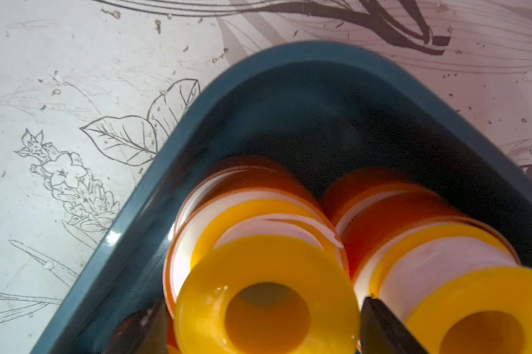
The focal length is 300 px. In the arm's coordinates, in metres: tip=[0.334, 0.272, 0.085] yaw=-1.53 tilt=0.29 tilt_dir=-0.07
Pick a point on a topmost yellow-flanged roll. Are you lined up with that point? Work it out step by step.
Topmost yellow-flanged roll: at (214, 330)
Going straight down, the gripper lands at: (266, 319)
Offset right in the picture ≈ -0.015 m
Offset up in the picture ≈ 0.006 m (as if seen from straight overhead; perspective puts the point's pixel below the landing spot)
Picture right, in the arm's axes = (cos(yaw), sin(yaw)) = (cos(-1.53), sin(-1.53)) = (0.041, -0.999)
Picture up, in the arm's axes = (-sin(yaw), cos(yaw)) = (0.999, 0.041)
Move = offset right × picture right + offset up × picture up = -0.015 × (0.041, -0.999) + 0.006 × (0.999, 0.041) = (0.005, 0.015) m
New position = tip + move = (0.334, 0.272) + (0.005, 0.015) = (0.339, 0.287) m
Distance to move = √(0.005² + 0.015²) = 0.016 m
Lined up (within 0.02 m)? 0.016 < 0.02, so yes
